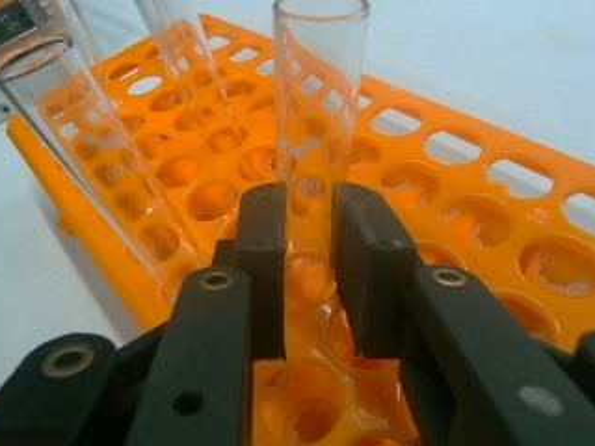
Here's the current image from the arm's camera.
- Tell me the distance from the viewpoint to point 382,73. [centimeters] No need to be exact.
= 25
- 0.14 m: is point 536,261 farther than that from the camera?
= no
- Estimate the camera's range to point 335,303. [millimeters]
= 95
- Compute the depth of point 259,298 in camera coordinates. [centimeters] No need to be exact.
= 8
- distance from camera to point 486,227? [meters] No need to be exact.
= 0.12
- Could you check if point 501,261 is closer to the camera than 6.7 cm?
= no
